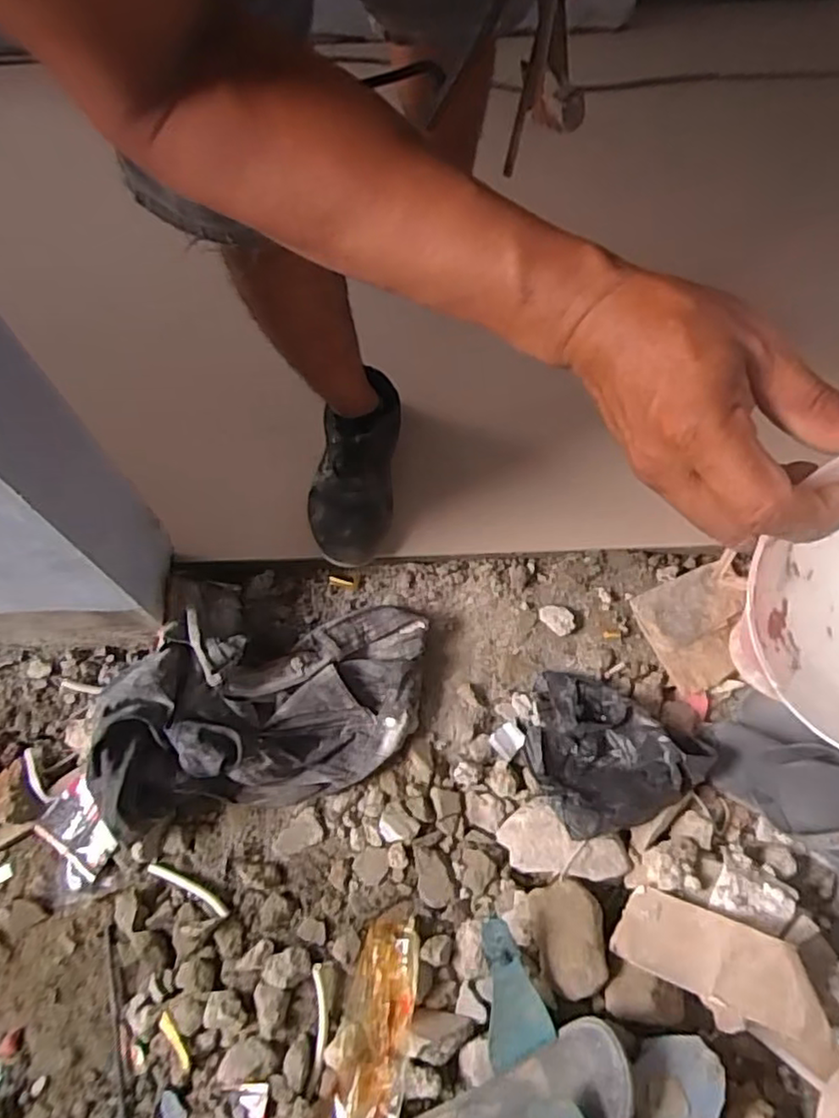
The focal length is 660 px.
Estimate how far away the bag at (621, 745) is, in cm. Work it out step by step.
Edges: (539, 675), (702, 782)
Actual size ≈ 22.6 cm
Size in the image = √((702 - 539)² + (782 - 675)²) = 195 px
Depth = focal length × actual size / size in the image = 660 × 22.6 / 195 = 76.5 cm
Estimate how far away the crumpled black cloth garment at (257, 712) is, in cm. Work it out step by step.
Edges: (86, 748), (420, 663)
Actual size ≈ 39.0 cm
Size in the image = √((420 - 86)² + (748 - 663)²) = 345 px
Depth = focal length × actual size / size in the image = 660 × 39.0 / 345 = 74.6 cm
